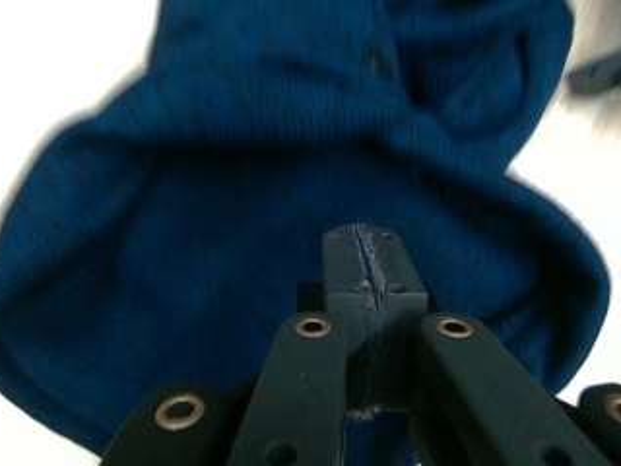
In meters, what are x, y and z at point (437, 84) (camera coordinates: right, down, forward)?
(0.058, -0.067, 0.189)

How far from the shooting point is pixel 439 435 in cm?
6.8

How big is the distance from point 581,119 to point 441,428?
20.6 cm

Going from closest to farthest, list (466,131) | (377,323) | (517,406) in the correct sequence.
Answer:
(517,406) < (377,323) < (466,131)

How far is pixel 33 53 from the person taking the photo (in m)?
0.201

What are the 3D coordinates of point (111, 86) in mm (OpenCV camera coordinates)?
(-93, -69, 198)

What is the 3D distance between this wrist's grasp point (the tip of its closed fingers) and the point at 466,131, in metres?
0.104

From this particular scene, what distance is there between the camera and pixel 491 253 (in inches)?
6.67

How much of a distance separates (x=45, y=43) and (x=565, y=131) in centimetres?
25.9

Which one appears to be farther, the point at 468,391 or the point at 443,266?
the point at 443,266

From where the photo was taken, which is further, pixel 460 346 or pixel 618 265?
pixel 618 265

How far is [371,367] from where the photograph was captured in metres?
0.082

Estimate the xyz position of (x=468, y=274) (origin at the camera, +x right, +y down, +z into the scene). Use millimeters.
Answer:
(64, 17, 168)

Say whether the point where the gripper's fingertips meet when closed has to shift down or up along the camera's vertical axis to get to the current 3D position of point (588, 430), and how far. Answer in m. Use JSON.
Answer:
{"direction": "down", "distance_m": 0.019}

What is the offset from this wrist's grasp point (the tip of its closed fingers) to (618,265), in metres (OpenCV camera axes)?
(0.130, 0.007, 0.077)

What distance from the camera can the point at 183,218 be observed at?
17.7cm

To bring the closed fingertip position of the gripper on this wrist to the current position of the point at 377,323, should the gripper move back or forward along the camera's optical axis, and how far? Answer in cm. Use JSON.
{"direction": "back", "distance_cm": 3.2}

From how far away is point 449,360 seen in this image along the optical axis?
64 mm

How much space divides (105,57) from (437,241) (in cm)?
17.6

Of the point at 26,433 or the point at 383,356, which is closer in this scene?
the point at 383,356

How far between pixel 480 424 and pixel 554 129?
20.2cm

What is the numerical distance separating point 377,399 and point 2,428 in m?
0.151

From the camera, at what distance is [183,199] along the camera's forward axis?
0.177 metres

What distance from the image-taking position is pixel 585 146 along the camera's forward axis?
0.681 feet

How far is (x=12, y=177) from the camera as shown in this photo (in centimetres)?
18.3

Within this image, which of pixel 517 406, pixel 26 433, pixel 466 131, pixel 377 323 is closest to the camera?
pixel 517 406

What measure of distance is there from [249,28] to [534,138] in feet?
0.478
